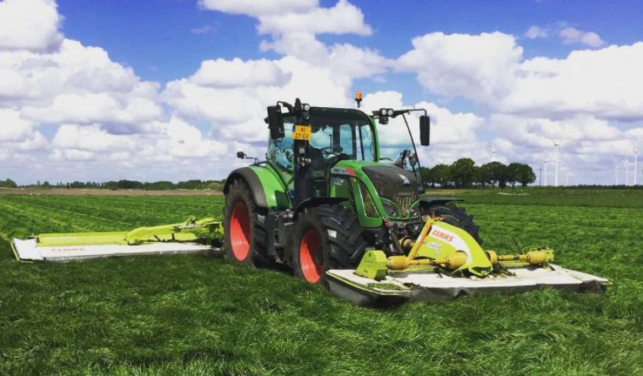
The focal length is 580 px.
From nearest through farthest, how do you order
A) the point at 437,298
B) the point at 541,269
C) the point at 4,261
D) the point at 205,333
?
1. the point at 205,333
2. the point at 437,298
3. the point at 541,269
4. the point at 4,261

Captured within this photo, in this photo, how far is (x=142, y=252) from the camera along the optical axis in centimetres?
998

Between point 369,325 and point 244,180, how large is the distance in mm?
5123

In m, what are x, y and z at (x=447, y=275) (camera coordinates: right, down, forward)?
(1.43, 0.99, 6.64)

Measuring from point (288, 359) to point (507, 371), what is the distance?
1615 mm

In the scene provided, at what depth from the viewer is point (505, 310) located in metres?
5.68

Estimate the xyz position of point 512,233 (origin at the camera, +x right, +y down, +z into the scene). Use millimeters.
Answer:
(5374, 1288, 16479)

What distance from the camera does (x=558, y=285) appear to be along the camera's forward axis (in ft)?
21.4

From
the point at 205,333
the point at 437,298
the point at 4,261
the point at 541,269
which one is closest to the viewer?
the point at 205,333

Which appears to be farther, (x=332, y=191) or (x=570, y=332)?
(x=332, y=191)

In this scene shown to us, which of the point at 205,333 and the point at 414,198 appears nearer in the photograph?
the point at 205,333

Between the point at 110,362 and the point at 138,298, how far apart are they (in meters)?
2.32

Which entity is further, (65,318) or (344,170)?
(344,170)

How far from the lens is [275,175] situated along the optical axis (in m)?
9.51

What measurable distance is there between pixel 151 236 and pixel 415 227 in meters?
5.60

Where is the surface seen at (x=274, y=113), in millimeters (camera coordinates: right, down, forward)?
(-642, -1017, 7989)

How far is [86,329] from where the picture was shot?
17.1 ft

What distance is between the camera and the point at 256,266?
30.7 ft

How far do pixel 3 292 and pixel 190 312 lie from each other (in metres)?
2.59

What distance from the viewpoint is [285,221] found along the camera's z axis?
869 cm

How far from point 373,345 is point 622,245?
11.4 m

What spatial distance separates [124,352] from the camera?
459cm

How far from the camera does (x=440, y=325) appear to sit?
5287 millimetres
